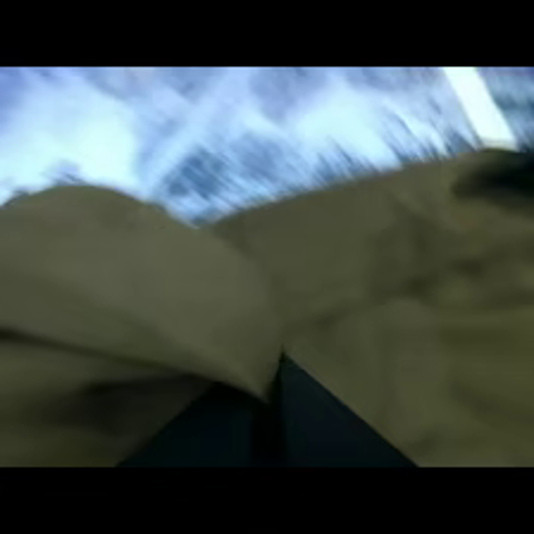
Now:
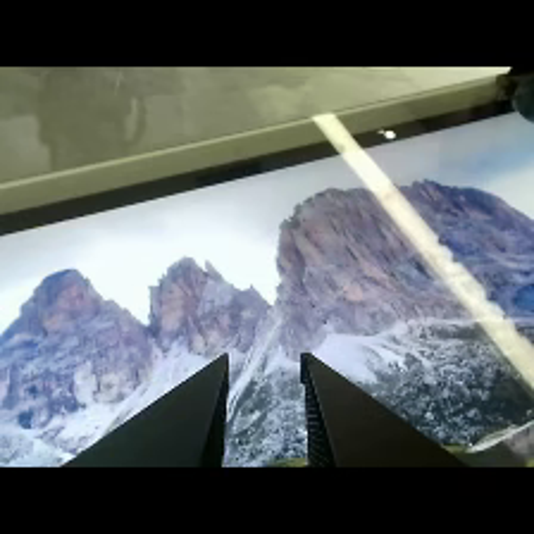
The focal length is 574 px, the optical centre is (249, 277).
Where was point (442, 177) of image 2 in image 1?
out of view
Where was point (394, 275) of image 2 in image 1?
out of view
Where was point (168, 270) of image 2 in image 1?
out of view
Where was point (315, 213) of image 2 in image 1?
out of view
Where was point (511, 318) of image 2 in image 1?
out of view
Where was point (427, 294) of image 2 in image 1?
out of view
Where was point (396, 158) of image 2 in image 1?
out of view
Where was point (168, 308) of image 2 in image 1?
out of view
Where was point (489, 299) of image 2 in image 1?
out of view
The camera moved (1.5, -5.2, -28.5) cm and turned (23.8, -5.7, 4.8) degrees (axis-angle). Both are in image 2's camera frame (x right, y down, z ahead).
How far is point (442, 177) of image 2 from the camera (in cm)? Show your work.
Same point in image 1: out of view, so can't triangulate
Depth ≈ 89.1 cm
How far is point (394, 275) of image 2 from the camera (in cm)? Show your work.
Same point in image 1: out of view, so can't triangulate
Depth ≈ 76.8 cm
